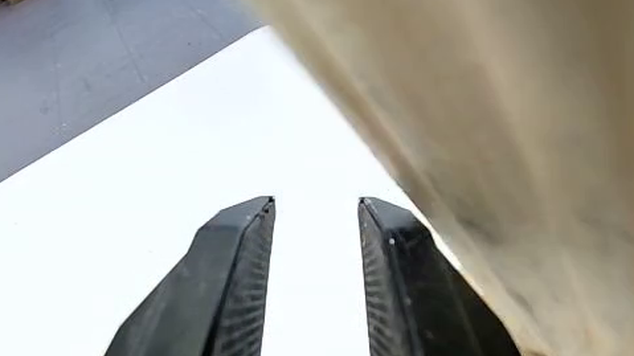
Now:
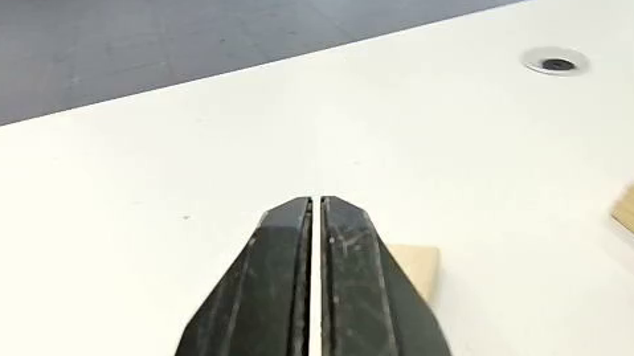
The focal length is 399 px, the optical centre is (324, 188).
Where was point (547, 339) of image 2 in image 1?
out of view
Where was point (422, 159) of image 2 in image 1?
hidden
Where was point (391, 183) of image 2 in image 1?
hidden
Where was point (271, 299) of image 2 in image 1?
on the gripper
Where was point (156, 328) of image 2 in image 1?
out of view
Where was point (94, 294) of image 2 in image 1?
out of view
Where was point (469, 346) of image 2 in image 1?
out of view
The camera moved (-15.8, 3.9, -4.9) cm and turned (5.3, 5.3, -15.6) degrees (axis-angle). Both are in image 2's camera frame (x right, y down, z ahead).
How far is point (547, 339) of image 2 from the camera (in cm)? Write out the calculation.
In image 1: out of view, so can't triangulate
Estimated depth ≈ 18.7 cm
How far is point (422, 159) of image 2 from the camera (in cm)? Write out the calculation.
In image 1: hidden, so can't triangulate
Estimated depth ≈ 28.9 cm
